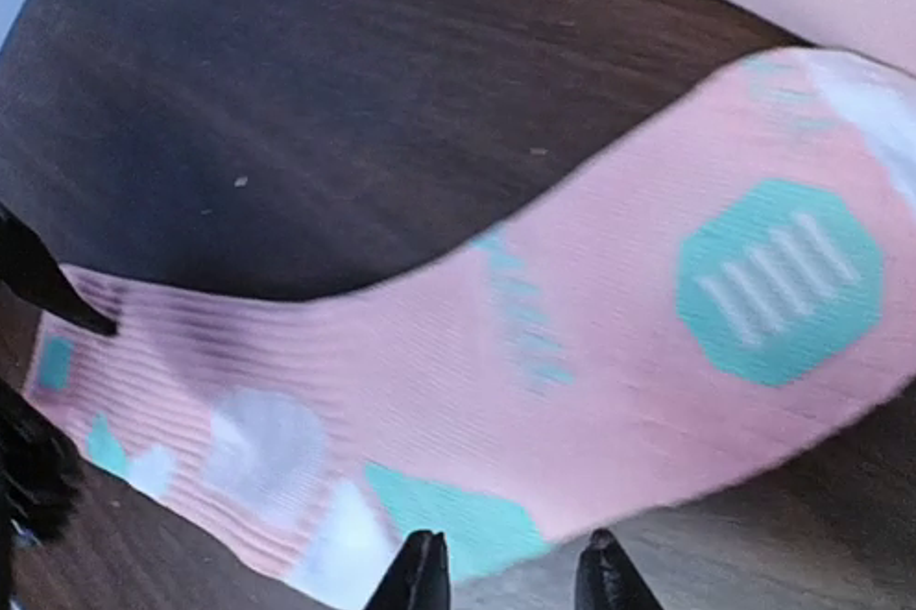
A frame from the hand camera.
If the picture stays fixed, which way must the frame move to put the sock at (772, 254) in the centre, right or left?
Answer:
right
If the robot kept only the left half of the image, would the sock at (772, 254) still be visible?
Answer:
no
